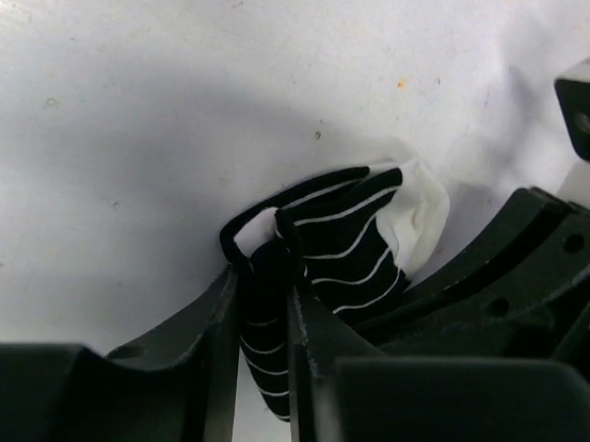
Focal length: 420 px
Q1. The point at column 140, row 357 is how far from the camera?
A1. Approximately 0.069 meters.

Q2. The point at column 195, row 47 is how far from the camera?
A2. Approximately 0.125 meters.

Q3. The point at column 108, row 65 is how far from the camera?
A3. Approximately 0.114 meters.

